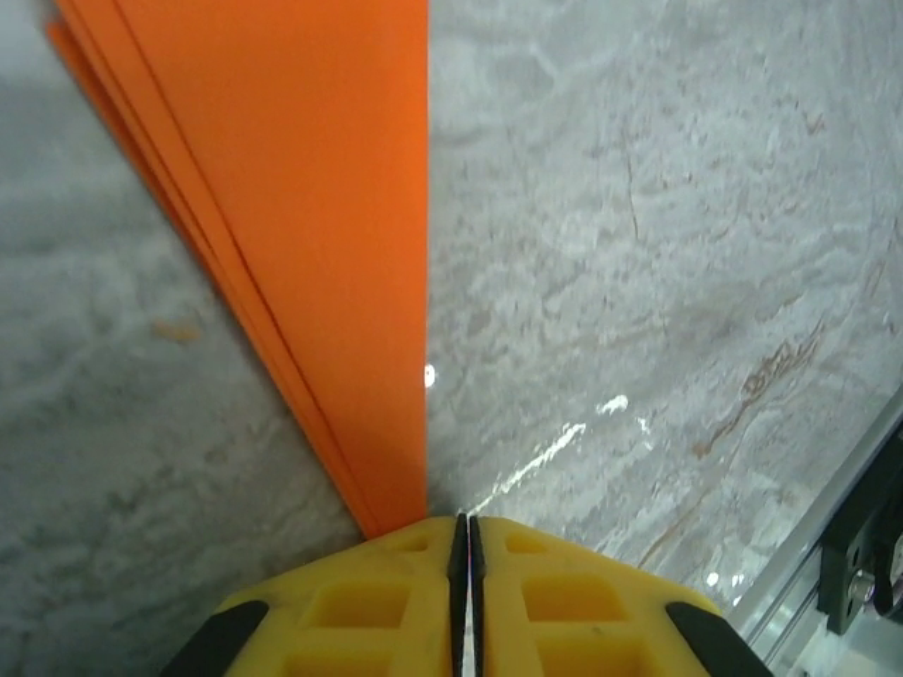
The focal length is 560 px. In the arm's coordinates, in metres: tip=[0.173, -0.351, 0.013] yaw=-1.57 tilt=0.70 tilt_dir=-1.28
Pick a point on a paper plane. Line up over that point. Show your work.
Paper plane: pixel (326, 212)
Spot straight below the gripper: (456, 540)
Gap right in the picture ≈ -0.021 m
Gap up in the picture ≈ 0.056 m
Picture right, in the arm's axes = (cos(yaw), sin(yaw)) = (cos(-1.57), sin(-1.57)) = (0.001, -1.000)
Picture up, in the arm's axes = (-sin(yaw), cos(yaw)) = (1.000, 0.001)
Move = gap right * picture right + gap up * picture up = -0.021 * (0.001, -1.000) + 0.056 * (1.000, 0.001) = (0.056, 0.021) m
New position = tip + move = (0.173, -0.351) + (0.056, 0.021) = (0.229, -0.330) m
Length of the move = sqrt(0.056^2 + 0.021^2) = 0.060 m
Lined up before the move (within 0.02 m)? 0.060 >= 0.02, so no
